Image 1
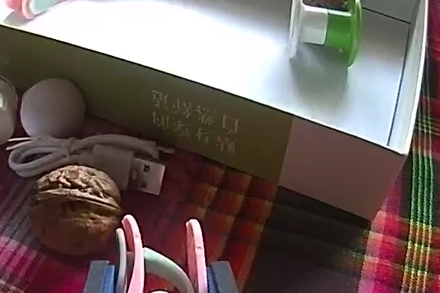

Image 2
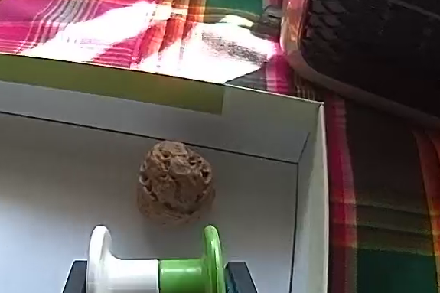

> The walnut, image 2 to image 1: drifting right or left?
left
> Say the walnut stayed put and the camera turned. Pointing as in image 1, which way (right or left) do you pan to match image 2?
left
